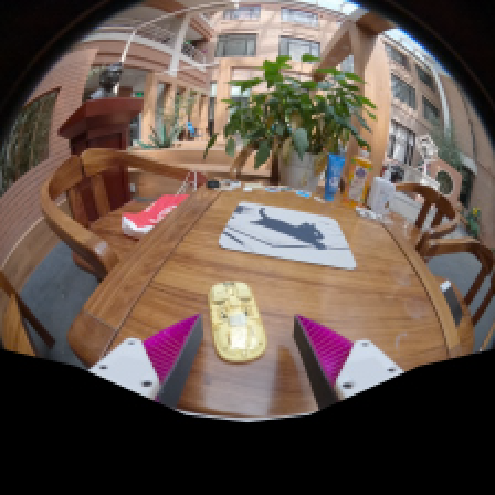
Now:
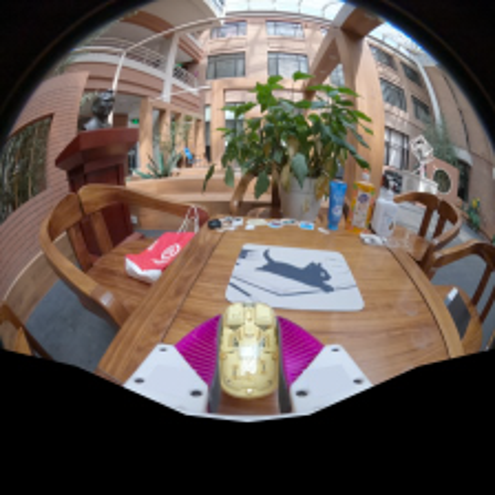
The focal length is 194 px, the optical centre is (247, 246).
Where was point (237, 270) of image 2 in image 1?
[232, 222]
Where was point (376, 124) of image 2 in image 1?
[382, 113]
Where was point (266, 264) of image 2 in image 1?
[261, 219]
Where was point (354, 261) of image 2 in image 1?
[348, 228]
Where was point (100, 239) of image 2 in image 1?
[98, 201]
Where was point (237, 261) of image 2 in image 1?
[233, 215]
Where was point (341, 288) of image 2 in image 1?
[334, 248]
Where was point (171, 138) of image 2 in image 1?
[175, 111]
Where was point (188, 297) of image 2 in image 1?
[182, 242]
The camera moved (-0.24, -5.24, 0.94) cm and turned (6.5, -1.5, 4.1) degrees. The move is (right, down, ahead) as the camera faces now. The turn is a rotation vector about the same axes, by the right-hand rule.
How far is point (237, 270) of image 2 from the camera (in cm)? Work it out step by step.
In image 1: (232, 222)
Lens distortion: small
Without the rotation = (232, 222) rotated by (-6.5, 1.5, -4.1) degrees = (236, 245)
Disparity in y = 245 − 270 = -25 px
Pixels from centre = 245 − 246 = -1 px
Depth = (focal length × move down − pixels from centre × move ahead) / disparity = (194 × (-5.24) − (-1) × 0.94) / (-25) = (-1016.56 − (-0.94)) / (-25) = -1015.62 / (-25) = 40.6 cm
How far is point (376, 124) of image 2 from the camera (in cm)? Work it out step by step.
In image 1: (382, 113)
Lens distortion: too large to triangulate
Depth by eye ≈ 113.7 cm
